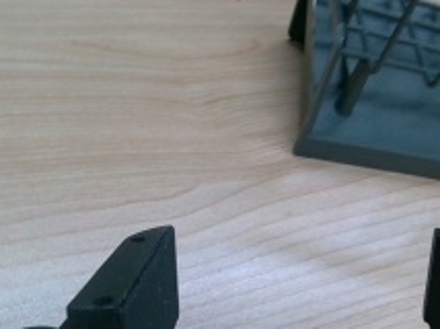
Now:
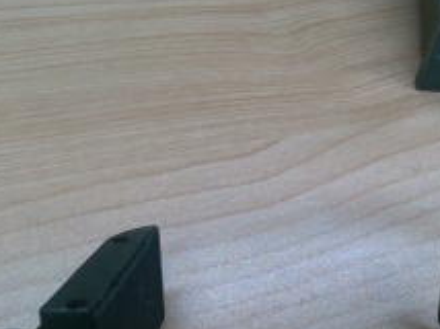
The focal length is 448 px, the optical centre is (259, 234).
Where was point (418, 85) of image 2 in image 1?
[295, 151]
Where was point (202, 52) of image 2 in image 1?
[137, 113]
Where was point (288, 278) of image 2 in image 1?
[197, 287]
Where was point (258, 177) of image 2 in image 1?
[177, 215]
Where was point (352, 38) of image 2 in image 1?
[251, 111]
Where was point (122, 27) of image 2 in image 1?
[72, 86]
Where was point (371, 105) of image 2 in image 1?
[261, 165]
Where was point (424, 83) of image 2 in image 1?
[299, 150]
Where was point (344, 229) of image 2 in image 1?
[236, 254]
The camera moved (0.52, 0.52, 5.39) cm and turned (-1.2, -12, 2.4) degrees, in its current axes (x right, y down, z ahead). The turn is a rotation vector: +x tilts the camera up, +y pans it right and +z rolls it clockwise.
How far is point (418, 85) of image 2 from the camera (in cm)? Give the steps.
Match in image 1: (295, 151)
Lens distortion: small
With the camera's turn undone = (295, 151) rotated by (1.2, 12, -2.4) degrees = (389, 134)
Parallax in y = 134 − 85 = 49 px
Pixels from centre = 134 − 234 = -100 px
Depth = (focal length × move down − pixels from centre × move ahead) ÷ parallax = (448 × 0.52 − (-100) × 5.39) ÷ 49 = (232.96 − (-539)) ÷ 49 = 771.96 ÷ 49 = 15.8 cm
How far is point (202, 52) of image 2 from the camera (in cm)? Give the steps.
Match in image 1: (137, 113)
Lens distortion: small
With the camera's turn undone = (137, 113) rotated by (1.2, 12, -2.4) degrees = (228, 110)
Parallax in y = 110 − 52 = 58 px
Pixels from centre = 110 − 234 = -124 px
Depth = (focal length × move down − pixels from centre × move ahead) ÷ parallax = (448 × 0.52 − (-124) × 5.39) ÷ 58 = (232.96 − (-668.36)) ÷ 58 = 901.32 ÷ 58 = 15.5 cm
